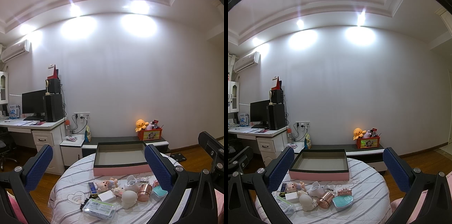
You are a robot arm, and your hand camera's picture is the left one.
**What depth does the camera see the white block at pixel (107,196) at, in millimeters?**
276

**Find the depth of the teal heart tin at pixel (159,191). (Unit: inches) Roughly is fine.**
10

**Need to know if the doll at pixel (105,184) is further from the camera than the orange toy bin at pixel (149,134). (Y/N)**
N.

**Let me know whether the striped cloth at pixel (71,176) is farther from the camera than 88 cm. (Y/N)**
N.

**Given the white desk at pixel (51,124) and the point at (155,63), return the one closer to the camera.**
white desk at pixel (51,124)

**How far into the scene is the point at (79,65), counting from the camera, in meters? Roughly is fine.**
1.48

